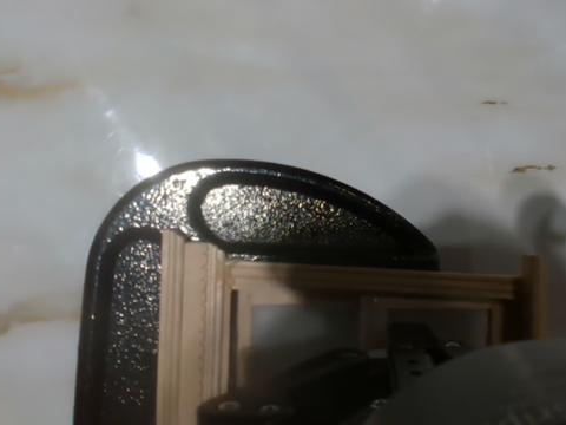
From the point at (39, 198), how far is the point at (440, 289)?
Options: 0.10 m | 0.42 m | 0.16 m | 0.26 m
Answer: 0.16 m
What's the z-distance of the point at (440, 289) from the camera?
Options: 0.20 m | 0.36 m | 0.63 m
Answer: 0.20 m
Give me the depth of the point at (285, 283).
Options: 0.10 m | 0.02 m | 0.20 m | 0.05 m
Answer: 0.20 m
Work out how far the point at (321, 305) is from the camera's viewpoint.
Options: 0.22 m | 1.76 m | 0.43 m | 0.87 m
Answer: 0.22 m
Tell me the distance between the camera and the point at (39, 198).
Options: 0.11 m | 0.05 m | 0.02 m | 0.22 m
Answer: 0.22 m
